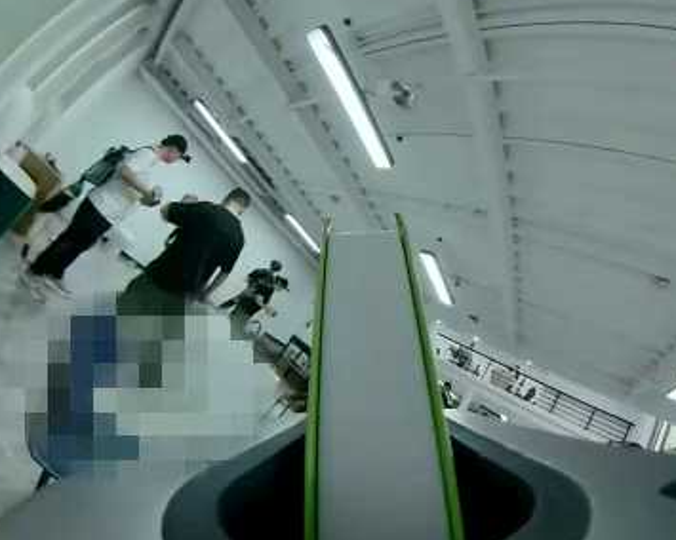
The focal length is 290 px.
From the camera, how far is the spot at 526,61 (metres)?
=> The depth is 1.17 metres.
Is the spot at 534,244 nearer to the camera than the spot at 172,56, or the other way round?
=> The nearer one is the spot at 534,244.
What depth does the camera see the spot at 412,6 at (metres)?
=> Around 1.32 metres.
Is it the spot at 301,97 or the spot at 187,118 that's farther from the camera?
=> Farther: the spot at 187,118
